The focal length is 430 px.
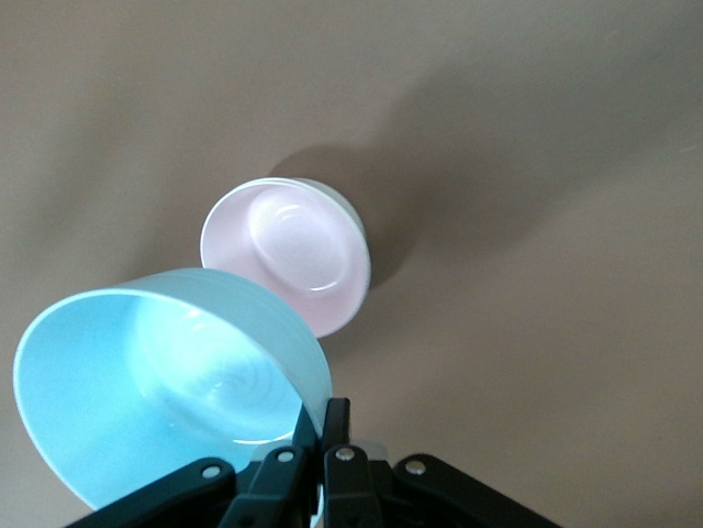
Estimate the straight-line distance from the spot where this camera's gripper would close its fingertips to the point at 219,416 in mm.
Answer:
65

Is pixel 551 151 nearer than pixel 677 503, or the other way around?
pixel 551 151

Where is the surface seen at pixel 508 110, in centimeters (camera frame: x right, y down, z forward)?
(9.7, -9.8, 26.6)

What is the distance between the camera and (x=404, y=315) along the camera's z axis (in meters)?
0.343

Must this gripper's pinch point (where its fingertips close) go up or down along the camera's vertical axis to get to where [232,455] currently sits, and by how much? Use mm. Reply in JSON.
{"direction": "down", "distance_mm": 29}

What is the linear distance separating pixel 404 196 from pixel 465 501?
9.18 inches

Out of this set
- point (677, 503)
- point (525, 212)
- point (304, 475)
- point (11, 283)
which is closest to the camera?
point (304, 475)

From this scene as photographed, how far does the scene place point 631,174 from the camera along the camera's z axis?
266mm

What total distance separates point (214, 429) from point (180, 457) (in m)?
0.018

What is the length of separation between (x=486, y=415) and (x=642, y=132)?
24.6 cm

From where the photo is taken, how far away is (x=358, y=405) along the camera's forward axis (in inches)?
15.32

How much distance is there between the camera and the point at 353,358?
370 millimetres

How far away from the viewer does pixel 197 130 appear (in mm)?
315

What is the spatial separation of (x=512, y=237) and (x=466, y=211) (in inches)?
1.47

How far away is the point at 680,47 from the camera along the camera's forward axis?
23.3 cm

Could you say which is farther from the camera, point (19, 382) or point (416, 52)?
point (416, 52)

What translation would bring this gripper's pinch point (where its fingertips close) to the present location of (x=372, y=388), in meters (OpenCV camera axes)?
(0.027, 0.050, 0.215)

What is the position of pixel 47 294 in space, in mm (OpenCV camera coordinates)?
(-309, 29, 424)

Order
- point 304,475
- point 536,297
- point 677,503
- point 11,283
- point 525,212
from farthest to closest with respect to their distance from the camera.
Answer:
point 11,283, point 677,503, point 536,297, point 525,212, point 304,475

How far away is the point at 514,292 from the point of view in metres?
0.318

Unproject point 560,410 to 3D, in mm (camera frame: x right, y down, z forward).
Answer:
(172, 121, 351)

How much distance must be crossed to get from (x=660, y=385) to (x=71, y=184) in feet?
1.652

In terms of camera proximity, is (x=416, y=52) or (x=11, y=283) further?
(x=11, y=283)

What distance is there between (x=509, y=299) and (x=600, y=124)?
0.436 ft

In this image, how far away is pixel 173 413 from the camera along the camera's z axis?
199 millimetres

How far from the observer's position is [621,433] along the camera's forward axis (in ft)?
1.136

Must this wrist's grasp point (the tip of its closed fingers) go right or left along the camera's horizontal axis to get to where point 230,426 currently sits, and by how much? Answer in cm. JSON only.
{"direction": "left", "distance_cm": 4.8}
